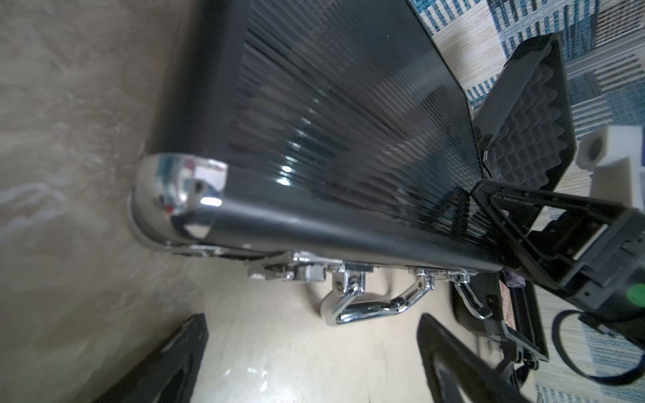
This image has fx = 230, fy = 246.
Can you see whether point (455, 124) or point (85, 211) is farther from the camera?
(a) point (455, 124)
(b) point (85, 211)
a
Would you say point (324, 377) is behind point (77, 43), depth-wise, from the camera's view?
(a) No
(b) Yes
b
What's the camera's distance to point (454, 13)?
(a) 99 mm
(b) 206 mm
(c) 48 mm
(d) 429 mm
d
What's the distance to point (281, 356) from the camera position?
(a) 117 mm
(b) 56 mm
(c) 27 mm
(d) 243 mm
a
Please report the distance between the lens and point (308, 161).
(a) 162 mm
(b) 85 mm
b
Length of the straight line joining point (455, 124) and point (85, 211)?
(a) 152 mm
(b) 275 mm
b
